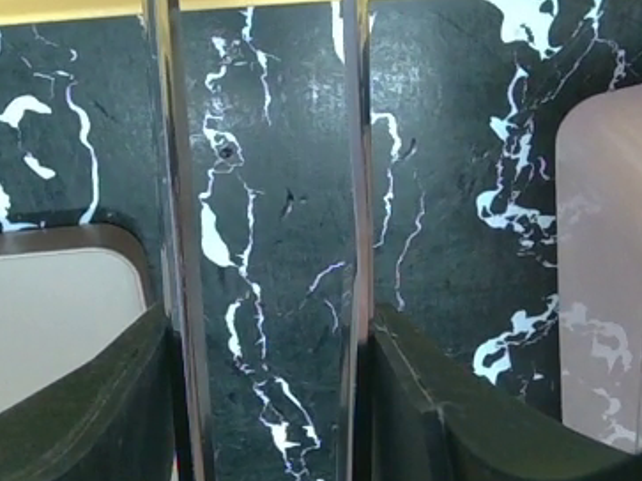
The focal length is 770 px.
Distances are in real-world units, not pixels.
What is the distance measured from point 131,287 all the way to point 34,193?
1.93 inches

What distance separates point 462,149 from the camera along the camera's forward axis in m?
0.264

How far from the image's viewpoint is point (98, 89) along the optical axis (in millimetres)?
238

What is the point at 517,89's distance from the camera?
0.255 m

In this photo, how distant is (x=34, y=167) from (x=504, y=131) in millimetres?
158

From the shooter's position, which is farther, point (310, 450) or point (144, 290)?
point (310, 450)

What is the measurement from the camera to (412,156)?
0.263m

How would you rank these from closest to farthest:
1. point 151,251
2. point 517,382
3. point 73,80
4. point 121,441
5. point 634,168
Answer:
point 121,441 → point 634,168 → point 73,80 → point 151,251 → point 517,382

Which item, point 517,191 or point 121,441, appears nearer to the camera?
point 121,441

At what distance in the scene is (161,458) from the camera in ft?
0.417

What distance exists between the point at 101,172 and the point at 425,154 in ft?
0.359

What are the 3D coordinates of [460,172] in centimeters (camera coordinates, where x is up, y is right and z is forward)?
(2.4, 4.8, 26.9)

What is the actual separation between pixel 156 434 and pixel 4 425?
0.041 metres

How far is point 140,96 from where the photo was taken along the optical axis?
0.241 m

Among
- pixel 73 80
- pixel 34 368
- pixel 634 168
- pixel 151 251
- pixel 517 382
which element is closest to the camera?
pixel 634 168

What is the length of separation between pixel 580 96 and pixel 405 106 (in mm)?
60

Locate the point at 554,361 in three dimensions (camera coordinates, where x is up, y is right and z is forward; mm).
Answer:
(-49, 95, 320)

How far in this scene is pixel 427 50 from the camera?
24.4 centimetres

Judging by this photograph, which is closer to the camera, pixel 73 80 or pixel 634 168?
pixel 634 168

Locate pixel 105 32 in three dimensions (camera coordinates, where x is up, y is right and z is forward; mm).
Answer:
(63, -66, 229)

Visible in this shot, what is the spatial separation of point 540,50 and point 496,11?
2.1 cm

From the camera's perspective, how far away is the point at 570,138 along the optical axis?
0.245 meters

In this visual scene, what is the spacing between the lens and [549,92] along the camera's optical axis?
0.841 ft
